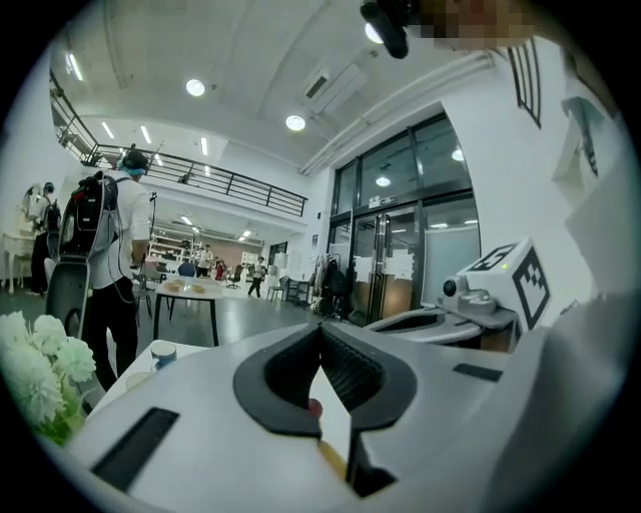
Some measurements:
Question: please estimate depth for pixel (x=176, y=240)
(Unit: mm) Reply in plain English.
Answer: Pixel (x=176, y=240) sits 3072 mm from the camera.

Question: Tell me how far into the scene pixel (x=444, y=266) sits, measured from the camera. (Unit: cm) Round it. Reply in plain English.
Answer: Pixel (x=444, y=266) is at a depth of 194 cm.

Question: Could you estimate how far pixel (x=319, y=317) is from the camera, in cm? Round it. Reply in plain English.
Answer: Pixel (x=319, y=317) has a depth from the camera of 319 cm.

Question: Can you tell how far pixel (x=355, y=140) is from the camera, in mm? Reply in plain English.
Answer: Seen from the camera, pixel (x=355, y=140) lies at a depth of 3341 mm.

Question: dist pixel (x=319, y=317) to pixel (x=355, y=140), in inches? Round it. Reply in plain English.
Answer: The distance of pixel (x=319, y=317) from pixel (x=355, y=140) is about 174 in.

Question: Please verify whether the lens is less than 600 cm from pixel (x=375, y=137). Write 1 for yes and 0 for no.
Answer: 1

